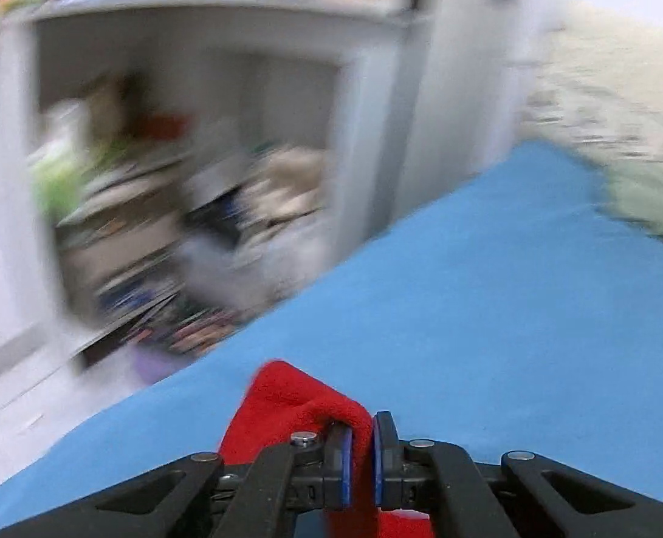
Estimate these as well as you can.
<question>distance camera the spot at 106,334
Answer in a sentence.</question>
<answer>It's roughly 86.8cm from the lens.</answer>
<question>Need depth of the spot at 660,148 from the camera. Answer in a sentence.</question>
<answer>It's 109.6cm away.</answer>
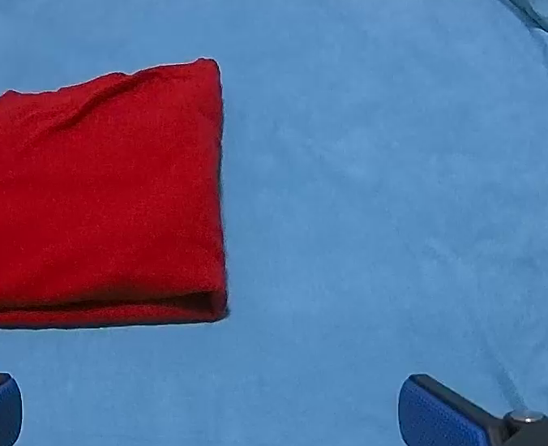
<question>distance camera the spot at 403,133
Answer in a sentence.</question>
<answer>It's roughly 55.4cm from the lens.</answer>
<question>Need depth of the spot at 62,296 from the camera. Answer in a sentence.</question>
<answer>It's 37.2cm away.</answer>
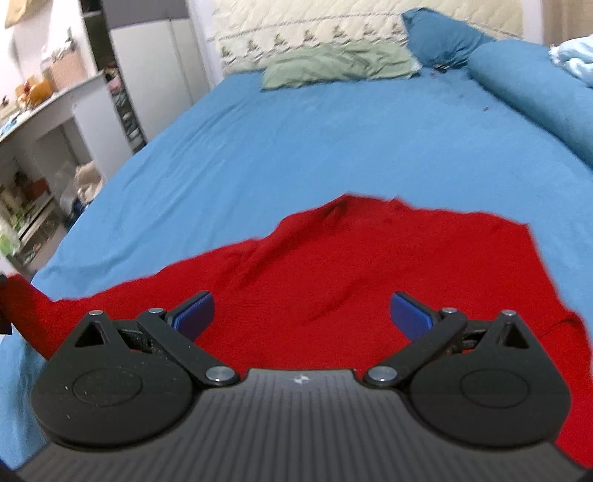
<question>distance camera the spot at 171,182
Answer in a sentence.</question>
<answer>It's roughly 58.9cm from the lens.</answer>
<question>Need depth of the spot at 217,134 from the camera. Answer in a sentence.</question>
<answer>It's 78.0cm away.</answer>
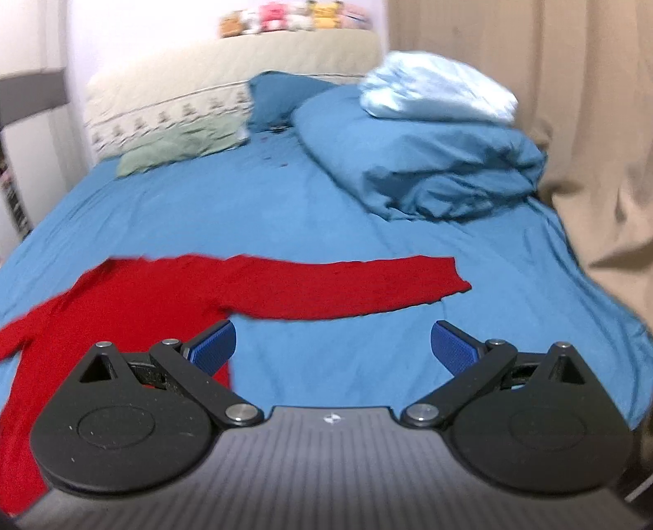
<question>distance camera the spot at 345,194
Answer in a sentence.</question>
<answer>It's roughly 80.2cm from the lens.</answer>
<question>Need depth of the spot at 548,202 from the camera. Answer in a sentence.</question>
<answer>It's 64.1cm away.</answer>
